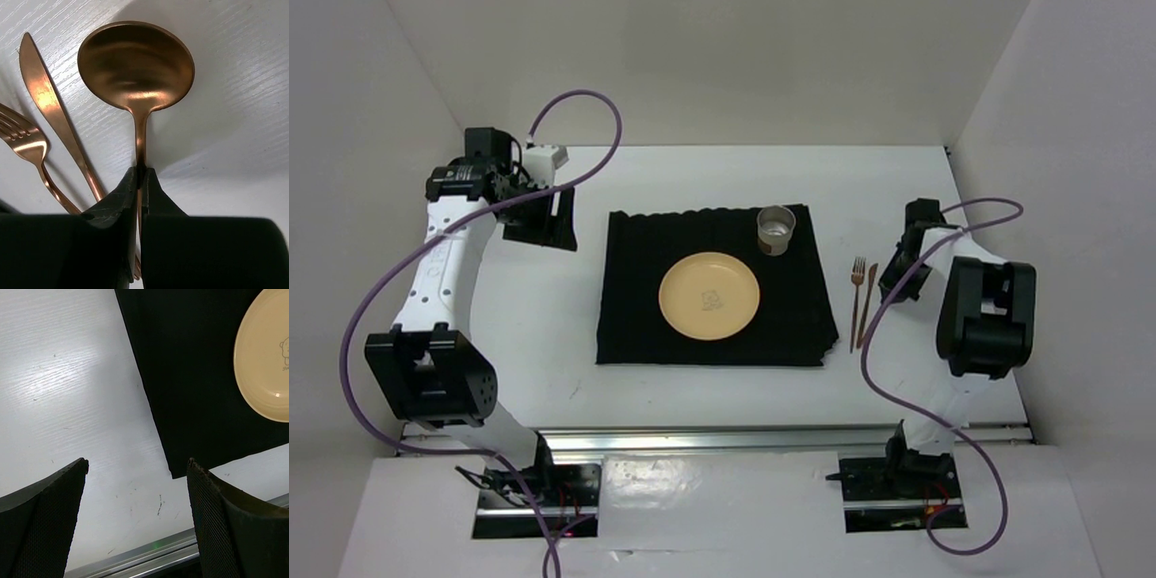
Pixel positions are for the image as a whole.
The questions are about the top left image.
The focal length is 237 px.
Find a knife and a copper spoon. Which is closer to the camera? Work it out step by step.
Knife: at (53, 114), depth ≈ 13.0 cm
Copper spoon: at (135, 66), depth ≈ 10.6 cm
Compare the depths: 10.6 < 13.0
Closer: copper spoon
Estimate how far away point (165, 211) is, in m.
0.081
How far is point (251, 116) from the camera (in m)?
0.122
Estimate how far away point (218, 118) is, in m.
0.124
